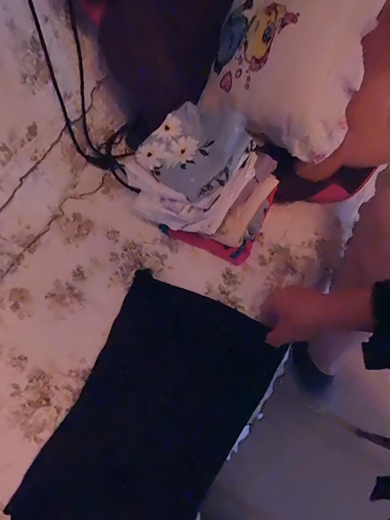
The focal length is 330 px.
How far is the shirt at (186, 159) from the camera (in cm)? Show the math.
Edges: (236, 112), (169, 188)
True size ≈ 17.4 cm
Size in pixels = √((236 - 169)² + (188 - 112)²) = 101 px
Distance from the camera = focal length · true size / size in pixels = 330 · 17.4 / 101 = 56.9 cm
